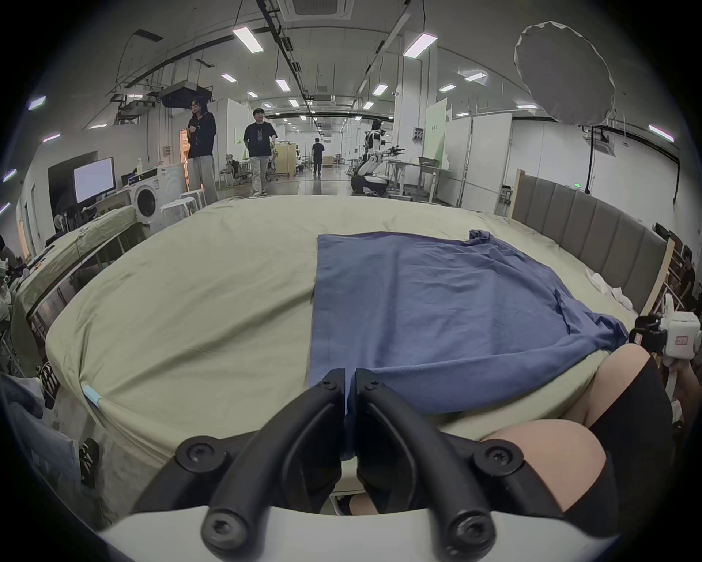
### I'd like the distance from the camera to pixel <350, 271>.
34.9 centimeters

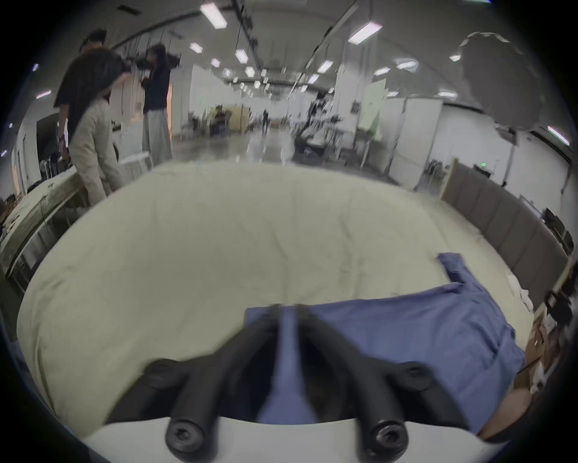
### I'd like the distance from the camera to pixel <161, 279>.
21.4 centimeters

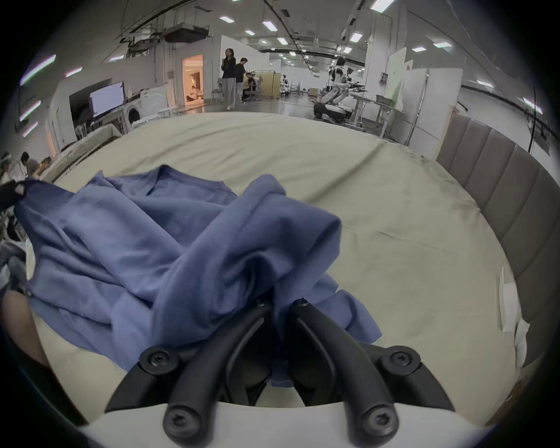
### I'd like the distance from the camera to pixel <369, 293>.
13.8 centimeters

